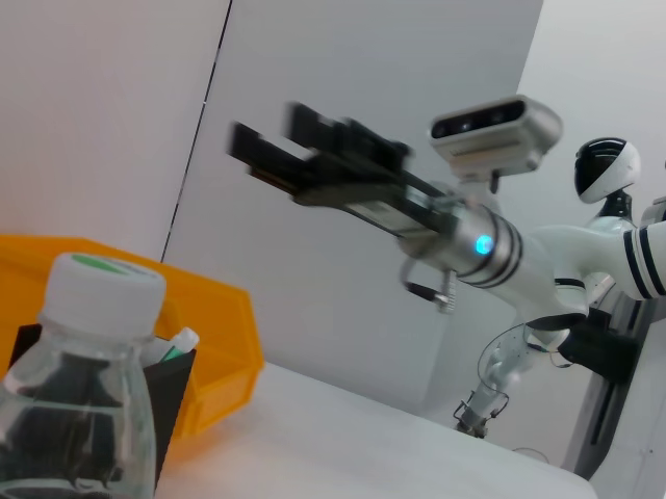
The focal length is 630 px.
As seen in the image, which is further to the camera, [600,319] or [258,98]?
[600,319]

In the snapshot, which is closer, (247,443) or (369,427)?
(247,443)

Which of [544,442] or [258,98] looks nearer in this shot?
[258,98]

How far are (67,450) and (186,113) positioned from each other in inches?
29.12

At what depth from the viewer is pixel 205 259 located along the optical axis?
0.906 m

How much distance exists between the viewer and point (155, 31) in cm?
74.1

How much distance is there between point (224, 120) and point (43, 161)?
32.2cm

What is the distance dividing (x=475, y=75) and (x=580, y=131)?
1.880 m

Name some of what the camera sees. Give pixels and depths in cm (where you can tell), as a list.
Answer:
- black mesh pen holder (175,411)
- bottle (88,406): 17.8 cm
- yellow trash can (213,348): 57.9 cm

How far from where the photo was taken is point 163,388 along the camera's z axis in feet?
1.151

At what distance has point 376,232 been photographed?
2.766 feet

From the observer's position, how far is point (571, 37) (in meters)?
2.485

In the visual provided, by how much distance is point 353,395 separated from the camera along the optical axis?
0.783 meters

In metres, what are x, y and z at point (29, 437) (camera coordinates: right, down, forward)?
(-0.080, 0.050, 0.173)

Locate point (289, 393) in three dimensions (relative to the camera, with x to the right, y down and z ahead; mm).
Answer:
(-41, 160, 717)

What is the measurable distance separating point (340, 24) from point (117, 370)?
75.7 centimetres

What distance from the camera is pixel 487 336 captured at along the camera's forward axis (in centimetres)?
257.5

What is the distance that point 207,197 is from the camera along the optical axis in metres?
0.905
